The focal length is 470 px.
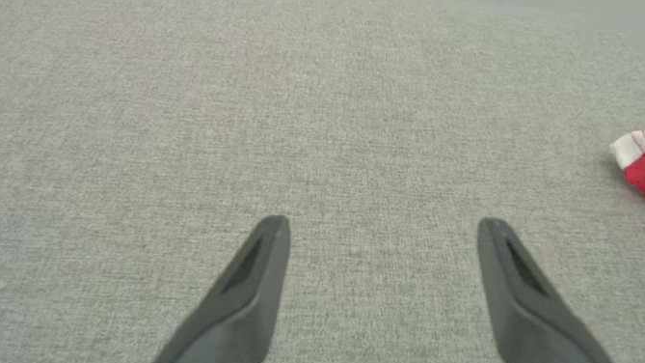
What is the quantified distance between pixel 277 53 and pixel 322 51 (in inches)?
1.05

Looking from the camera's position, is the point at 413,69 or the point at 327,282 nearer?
the point at 327,282

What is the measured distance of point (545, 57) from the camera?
29.9 cm

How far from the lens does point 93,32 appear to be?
0.974 ft

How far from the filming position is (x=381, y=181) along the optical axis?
0.203 metres

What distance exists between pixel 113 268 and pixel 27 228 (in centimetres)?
4.1

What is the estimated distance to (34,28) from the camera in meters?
0.300

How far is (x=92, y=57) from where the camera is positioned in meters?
0.273

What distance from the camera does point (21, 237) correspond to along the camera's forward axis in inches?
7.06

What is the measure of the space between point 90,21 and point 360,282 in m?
0.249

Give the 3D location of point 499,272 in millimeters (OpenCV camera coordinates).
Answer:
(33, 17, 84)

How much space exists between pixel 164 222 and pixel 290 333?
6.8 centimetres

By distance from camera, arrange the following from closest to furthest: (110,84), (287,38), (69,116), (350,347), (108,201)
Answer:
(350,347) → (108,201) → (69,116) → (110,84) → (287,38)

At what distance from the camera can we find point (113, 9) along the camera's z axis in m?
0.323

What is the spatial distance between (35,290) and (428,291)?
13.4cm

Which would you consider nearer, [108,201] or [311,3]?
[108,201]

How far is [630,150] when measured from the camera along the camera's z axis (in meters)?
0.202

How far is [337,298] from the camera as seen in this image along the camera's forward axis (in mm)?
163

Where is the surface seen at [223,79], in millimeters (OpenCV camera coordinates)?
(-51, -53, 257)

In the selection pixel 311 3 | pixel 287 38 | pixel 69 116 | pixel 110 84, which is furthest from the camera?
pixel 311 3

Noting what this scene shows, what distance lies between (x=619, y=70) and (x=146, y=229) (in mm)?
295

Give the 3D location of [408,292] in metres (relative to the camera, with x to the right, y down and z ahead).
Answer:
(0.031, 0.039, 0.165)

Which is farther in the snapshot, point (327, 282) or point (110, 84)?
point (110, 84)
